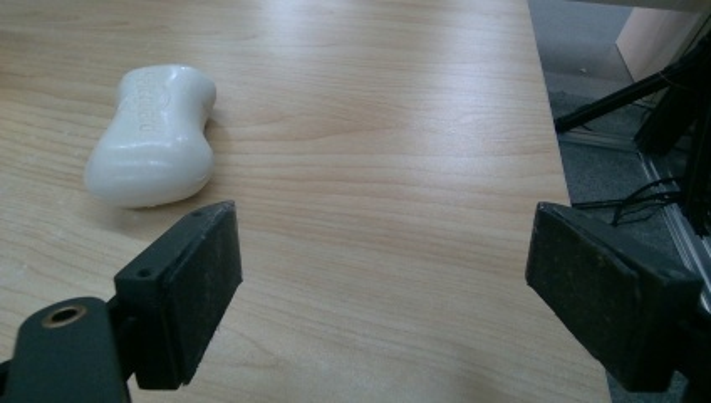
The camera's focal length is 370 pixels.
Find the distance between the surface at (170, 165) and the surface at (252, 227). 4.1 centimeters
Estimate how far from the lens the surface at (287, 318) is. 12.6 centimeters
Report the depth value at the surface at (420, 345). 12.0 centimeters
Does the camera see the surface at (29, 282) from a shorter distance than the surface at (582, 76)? yes
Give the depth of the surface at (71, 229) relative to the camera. 15.4 centimeters
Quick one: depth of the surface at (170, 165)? 14.6 centimeters
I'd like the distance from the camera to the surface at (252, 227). 15.4 centimeters
